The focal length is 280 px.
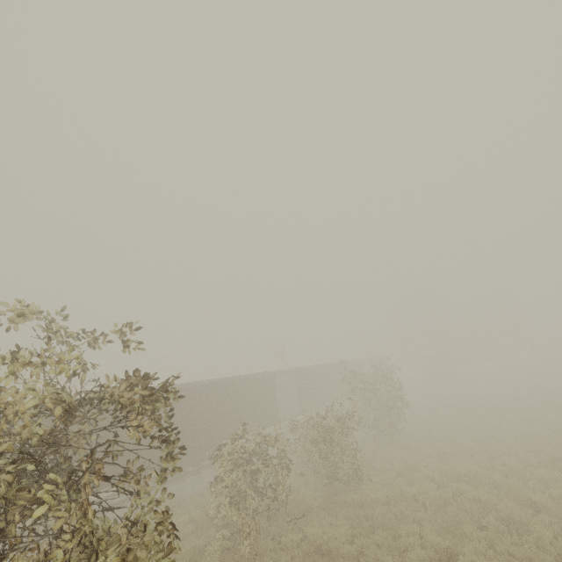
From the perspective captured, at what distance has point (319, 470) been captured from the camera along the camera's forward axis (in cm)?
1473

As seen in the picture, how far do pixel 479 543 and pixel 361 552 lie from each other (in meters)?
3.25

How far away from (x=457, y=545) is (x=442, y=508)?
240cm

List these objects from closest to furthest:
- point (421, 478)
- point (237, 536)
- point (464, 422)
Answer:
point (237, 536), point (421, 478), point (464, 422)

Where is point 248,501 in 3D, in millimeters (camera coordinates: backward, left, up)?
(-8922, 1018, -7012)

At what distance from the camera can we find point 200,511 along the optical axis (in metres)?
11.5

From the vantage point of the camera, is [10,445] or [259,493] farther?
[259,493]

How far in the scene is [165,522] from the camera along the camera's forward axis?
3854 millimetres

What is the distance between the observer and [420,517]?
9523mm

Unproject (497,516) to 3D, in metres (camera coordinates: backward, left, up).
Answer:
(-8.86, -6.82, -7.43)

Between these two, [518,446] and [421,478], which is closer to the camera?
[421,478]

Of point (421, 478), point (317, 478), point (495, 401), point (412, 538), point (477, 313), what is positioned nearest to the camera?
point (412, 538)

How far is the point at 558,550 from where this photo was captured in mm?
7090

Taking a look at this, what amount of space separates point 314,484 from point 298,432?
7.60 ft

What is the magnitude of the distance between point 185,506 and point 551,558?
12.8 m

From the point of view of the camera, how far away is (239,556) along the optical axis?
28.0ft

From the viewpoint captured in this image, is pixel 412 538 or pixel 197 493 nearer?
pixel 412 538

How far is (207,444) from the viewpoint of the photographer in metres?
16.5

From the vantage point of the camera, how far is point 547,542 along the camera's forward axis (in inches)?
291

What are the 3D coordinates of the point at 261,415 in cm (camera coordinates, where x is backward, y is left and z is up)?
(-2042, 144, -980)

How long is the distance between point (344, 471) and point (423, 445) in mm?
8382

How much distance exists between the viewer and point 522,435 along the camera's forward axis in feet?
49.8

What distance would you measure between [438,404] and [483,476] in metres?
17.3
